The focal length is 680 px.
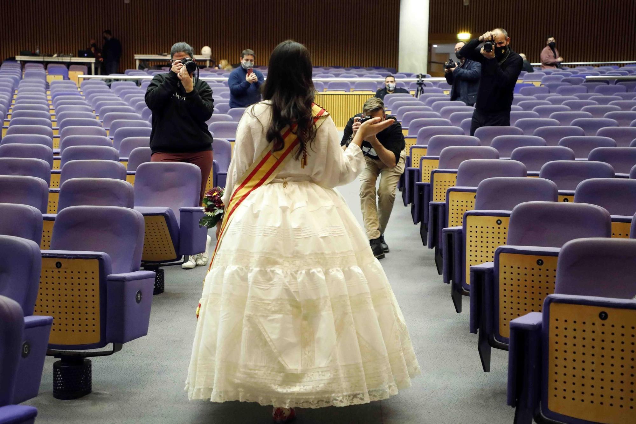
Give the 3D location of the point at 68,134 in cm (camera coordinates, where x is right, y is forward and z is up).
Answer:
(-252, 689, 78)

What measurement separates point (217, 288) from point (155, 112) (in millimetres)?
2560

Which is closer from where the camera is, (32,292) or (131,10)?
(32,292)

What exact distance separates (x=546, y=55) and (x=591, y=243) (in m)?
15.2

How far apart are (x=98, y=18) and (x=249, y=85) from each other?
45.6ft

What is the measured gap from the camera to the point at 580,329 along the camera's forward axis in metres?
2.13

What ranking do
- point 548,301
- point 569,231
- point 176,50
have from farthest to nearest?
point 176,50 → point 569,231 → point 548,301

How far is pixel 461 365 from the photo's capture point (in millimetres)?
3199

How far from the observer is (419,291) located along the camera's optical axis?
4434mm

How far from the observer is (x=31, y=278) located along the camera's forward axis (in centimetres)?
229

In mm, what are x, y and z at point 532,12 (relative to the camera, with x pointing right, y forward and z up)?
(6443, 20453, 5981)

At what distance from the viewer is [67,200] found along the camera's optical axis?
384cm

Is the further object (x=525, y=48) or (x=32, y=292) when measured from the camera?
(x=525, y=48)

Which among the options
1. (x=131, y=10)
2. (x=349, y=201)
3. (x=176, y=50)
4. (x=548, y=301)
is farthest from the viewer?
(x=131, y=10)

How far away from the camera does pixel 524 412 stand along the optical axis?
2.22 metres

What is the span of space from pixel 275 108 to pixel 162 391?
1323 mm

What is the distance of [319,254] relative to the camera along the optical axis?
241 centimetres

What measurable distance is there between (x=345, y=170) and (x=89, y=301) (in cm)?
119

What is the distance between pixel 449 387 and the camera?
295 centimetres

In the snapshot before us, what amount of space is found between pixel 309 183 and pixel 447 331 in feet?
4.95

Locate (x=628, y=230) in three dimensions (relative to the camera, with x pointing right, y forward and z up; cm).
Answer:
(153, 337, -9)

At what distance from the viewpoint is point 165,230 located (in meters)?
4.10

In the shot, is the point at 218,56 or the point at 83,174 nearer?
the point at 83,174
